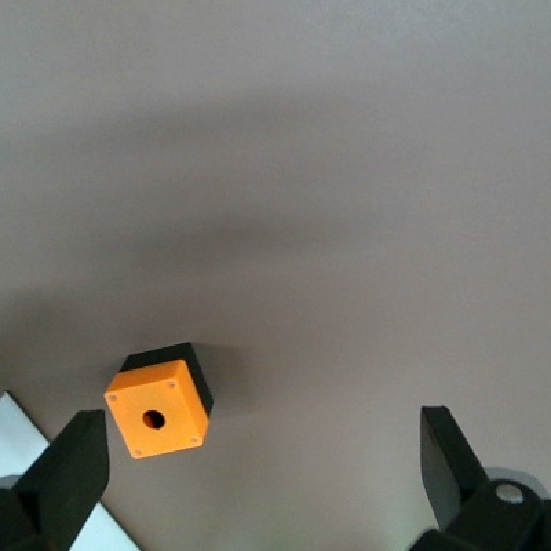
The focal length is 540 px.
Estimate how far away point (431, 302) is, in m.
0.513
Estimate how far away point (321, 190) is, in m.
0.482
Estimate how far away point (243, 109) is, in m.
0.461
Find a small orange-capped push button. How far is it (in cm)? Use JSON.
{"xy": [160, 400], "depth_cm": 48.5}
